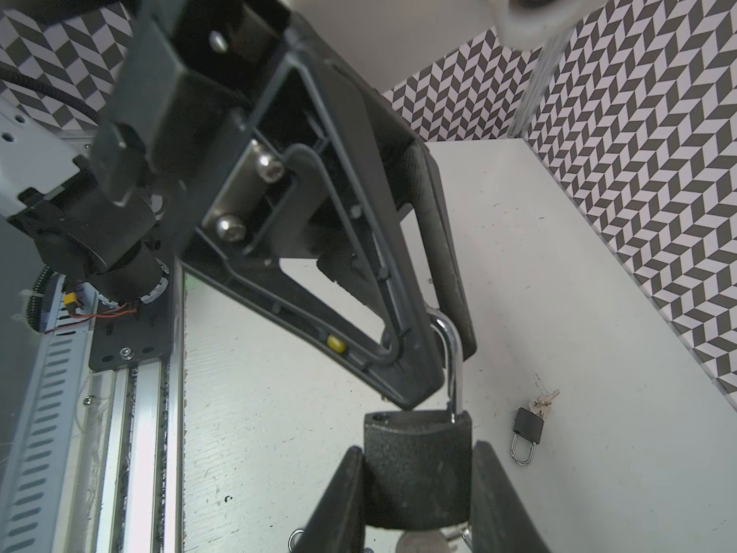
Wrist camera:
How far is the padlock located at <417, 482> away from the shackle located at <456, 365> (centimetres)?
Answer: 3.4 centimetres
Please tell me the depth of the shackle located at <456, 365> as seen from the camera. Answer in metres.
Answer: 0.096 metres
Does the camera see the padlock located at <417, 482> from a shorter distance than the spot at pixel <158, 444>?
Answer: yes
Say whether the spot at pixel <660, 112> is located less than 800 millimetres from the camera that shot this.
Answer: yes
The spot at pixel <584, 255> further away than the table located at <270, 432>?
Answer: yes
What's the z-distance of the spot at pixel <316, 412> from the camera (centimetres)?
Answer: 35.0 centimetres
